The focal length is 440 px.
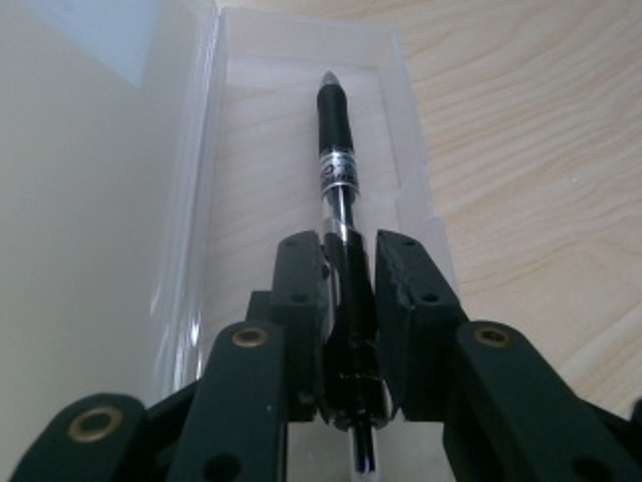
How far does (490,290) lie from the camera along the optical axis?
0.480 feet

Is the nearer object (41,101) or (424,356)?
(424,356)

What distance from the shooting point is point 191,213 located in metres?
0.134

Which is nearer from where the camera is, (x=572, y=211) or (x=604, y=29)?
(x=572, y=211)

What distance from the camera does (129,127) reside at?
15.4 cm

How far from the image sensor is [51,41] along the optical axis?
0.560 feet

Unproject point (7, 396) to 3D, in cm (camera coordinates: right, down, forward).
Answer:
(-7.7, 3.8, 10.3)

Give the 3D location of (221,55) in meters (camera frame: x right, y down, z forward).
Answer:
(-0.040, -0.075, 0.174)

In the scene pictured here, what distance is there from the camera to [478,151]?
0.181m

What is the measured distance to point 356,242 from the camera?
107 millimetres

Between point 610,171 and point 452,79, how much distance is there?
79 mm

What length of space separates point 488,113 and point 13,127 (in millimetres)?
188

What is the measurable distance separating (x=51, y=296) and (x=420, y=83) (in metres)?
0.168

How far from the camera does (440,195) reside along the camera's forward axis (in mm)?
164

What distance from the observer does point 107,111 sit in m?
0.156

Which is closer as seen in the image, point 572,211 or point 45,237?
point 45,237

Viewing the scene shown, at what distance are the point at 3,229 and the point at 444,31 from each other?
214 mm

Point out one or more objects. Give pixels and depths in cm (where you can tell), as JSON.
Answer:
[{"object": "clear case", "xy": [281, 129]}, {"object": "black pen", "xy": [338, 151], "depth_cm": 12.9}]
